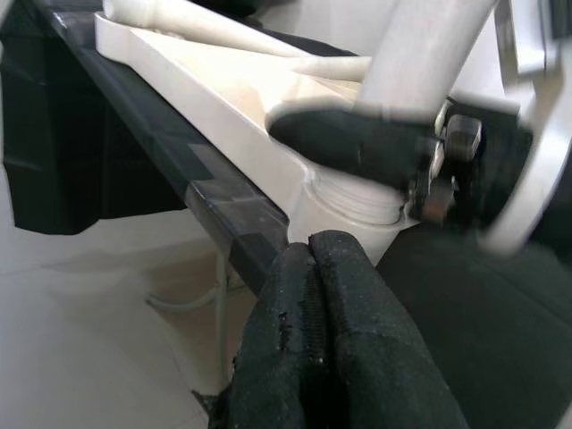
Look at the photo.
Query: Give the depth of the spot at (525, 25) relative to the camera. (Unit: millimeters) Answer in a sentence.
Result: It's roughly 134 millimeters from the lens.
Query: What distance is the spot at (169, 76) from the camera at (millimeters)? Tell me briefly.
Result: Depth: 329 millimeters.
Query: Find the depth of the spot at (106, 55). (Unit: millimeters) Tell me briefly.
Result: Around 378 millimeters.
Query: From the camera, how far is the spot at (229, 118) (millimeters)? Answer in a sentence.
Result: That's 277 millimeters.
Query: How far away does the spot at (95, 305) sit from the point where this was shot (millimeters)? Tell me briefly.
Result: 893 millimeters from the camera.
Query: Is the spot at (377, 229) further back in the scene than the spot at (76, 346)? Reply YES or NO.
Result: NO
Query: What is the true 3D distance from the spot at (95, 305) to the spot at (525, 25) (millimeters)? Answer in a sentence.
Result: It comes to 993 millimeters.
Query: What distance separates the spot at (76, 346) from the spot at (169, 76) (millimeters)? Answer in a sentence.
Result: That's roughly 743 millimeters.
